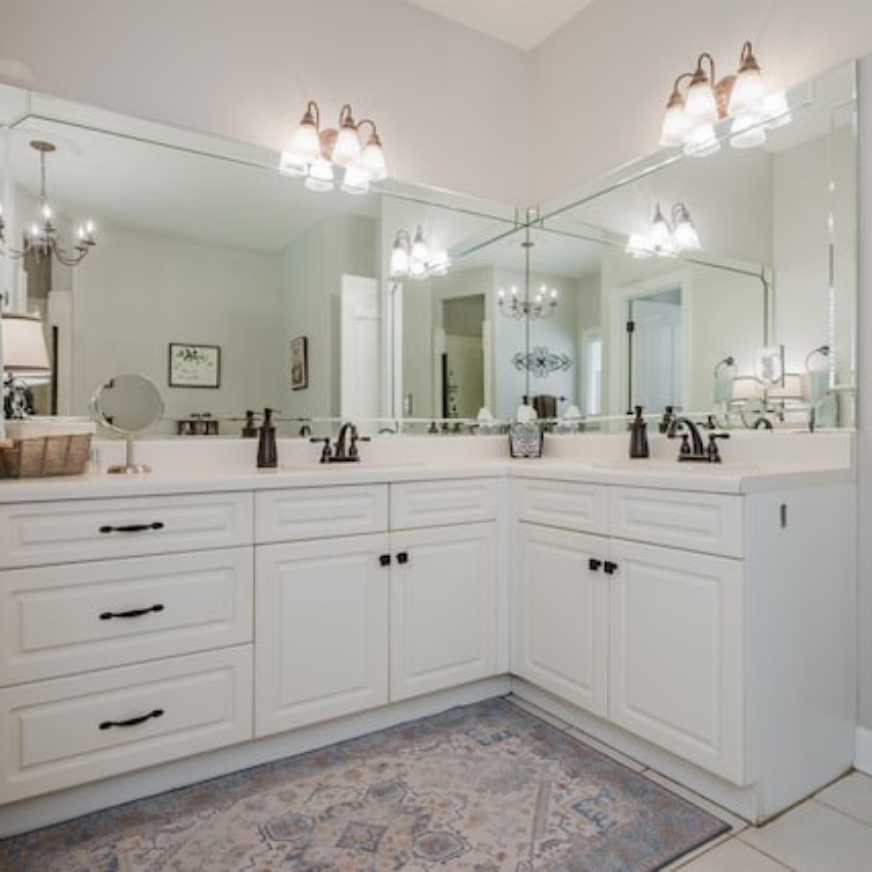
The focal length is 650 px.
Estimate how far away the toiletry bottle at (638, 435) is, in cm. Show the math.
Edge pixels: (638, 404), (638, 459)
Actual span ≈ 21.3 cm
Span in pixels = 459 − 404 = 55 px
Distance from the camera = focal length × actual span / span in pixels = 650 × 21.3 / 55 = 251.7 cm
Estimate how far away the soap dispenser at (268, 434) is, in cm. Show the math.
Edge pixels: (267, 407), (266, 468)
Actual span ≈ 22.5 cm
Span in pixels = √((267 − 266)² + (468 − 407)²) = 61 px
Distance from the camera = focal length × actual span / span in pixels = 650 × 22.5 / 61 = 239.8 cm
